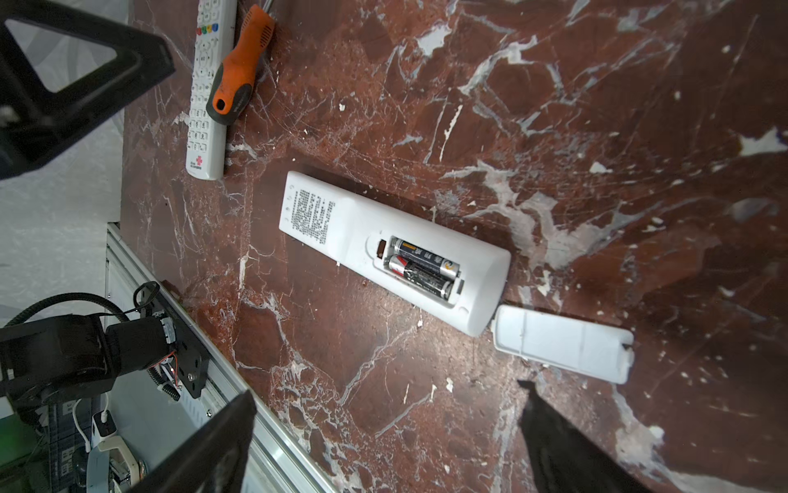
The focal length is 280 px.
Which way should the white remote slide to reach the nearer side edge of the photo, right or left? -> left
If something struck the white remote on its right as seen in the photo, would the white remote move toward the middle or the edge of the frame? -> the edge
